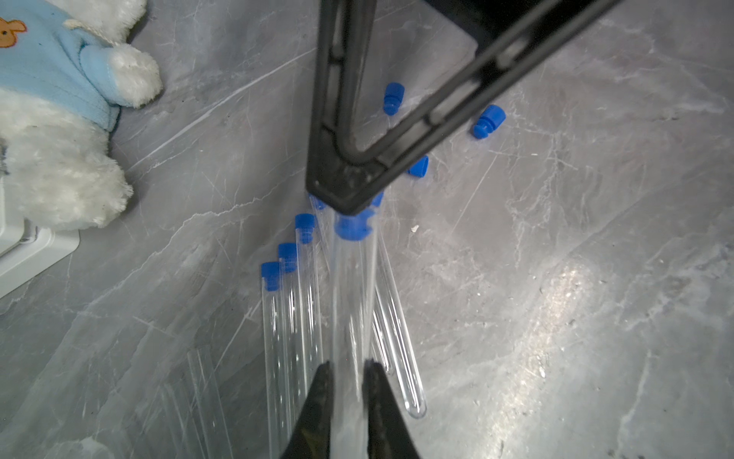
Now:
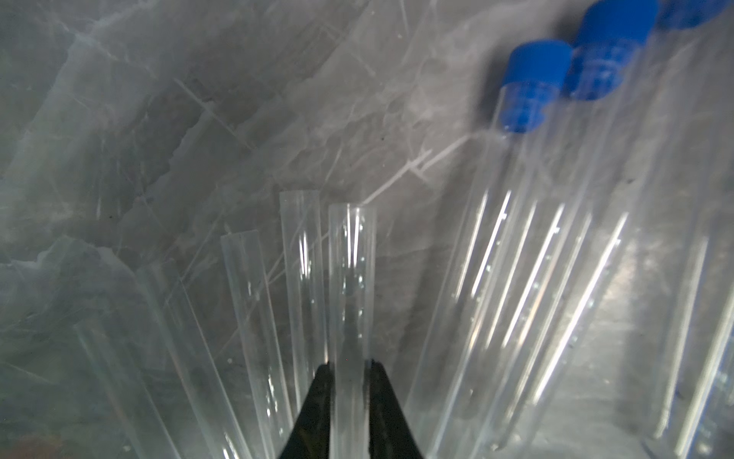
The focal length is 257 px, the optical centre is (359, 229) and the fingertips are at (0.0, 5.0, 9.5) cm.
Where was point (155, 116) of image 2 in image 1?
[122, 339]
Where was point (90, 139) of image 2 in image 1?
[81, 367]
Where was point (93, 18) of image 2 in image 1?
[88, 302]
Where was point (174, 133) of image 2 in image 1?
[133, 344]
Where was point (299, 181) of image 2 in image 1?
[200, 343]
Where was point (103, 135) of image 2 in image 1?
[90, 361]
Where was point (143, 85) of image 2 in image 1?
[115, 325]
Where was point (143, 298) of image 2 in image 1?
out of view
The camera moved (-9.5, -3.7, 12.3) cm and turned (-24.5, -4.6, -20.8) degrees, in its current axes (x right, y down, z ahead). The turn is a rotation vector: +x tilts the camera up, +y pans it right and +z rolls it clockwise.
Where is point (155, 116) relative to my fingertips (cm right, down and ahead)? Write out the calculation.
Same point in image 1: (122, 339)
Lens distortion: small, but non-square pixels can throw off triangulation
Estimated depth: about 12.2 cm
Right of the camera: about -9.7 cm
Down from the camera: about -5.1 cm
Offset = (right, down, depth) - fingertips = (-9.7, -5.1, 12.2) - (0.0, 5.0, 9.5) = (-9.7, -10.1, 2.7) cm
Would closing now pinch that exact spot? no
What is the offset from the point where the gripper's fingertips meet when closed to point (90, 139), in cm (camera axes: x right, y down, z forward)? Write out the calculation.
Same point in image 1: (81, 367)
Lens distortion: small
Corrected for the turn = (81, 367) rotated by (24.5, 4.6, 20.8) degrees = (125, 155)
Shift in x = 125 - 90 = 35 px
Pixels from centre = 125 - 359 = -234 px
Depth = (focal length * move right - pixels from centre * move ahead) / shift = (257 * (-9.5) - (-234) * 12.3) / 35 = (-2441.5 - (-2878.2)) / 35 = 436.7 / 35 = 12.5 cm
Right of the camera: about -13.2 cm
Down from the camera: about -4.2 cm
Offset = (right, down, depth) - fingertips = (-13.2, -4.2, 12.5) - (0.0, 5.0, 9.5) = (-13.2, -9.2, 3.0) cm
Would closing now pinch that exact spot? no
